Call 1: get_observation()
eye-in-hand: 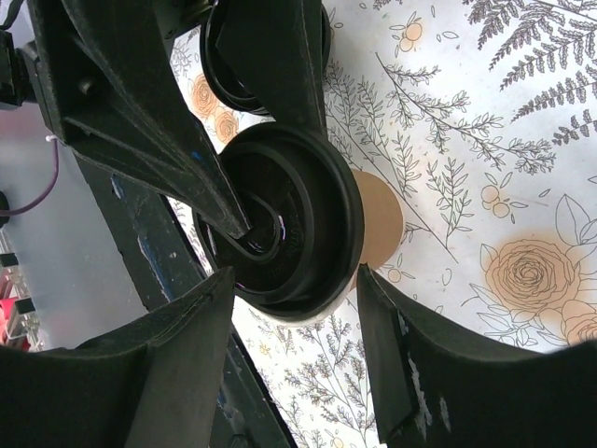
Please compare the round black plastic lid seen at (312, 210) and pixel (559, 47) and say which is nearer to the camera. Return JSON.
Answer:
{"value": "round black plastic lid seen at (312, 210)"}
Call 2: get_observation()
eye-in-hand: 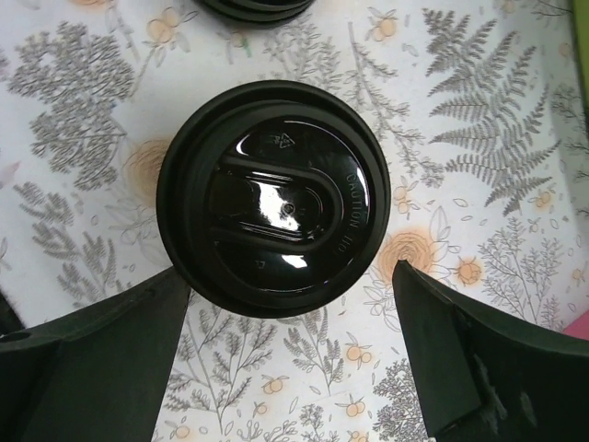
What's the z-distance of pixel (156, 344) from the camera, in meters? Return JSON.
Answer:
{"value_m": 0.114}
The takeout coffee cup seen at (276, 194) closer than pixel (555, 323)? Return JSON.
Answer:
{"value": true}
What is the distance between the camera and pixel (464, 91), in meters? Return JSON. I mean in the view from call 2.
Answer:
{"value_m": 0.244}
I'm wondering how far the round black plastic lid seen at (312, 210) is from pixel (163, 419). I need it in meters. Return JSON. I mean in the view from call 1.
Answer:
{"value_m": 0.086}
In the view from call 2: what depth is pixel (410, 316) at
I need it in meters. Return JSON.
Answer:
{"value_m": 0.128}
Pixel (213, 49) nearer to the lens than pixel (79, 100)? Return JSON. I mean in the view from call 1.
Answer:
{"value": false}
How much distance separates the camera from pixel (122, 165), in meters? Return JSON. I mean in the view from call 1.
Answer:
{"value_m": 0.147}
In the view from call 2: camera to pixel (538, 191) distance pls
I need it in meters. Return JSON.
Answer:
{"value_m": 0.274}
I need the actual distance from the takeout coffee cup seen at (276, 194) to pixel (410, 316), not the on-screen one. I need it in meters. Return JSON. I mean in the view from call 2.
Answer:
{"value_m": 0.064}
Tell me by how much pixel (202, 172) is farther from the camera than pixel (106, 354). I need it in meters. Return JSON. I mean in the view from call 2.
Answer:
{"value_m": 0.029}
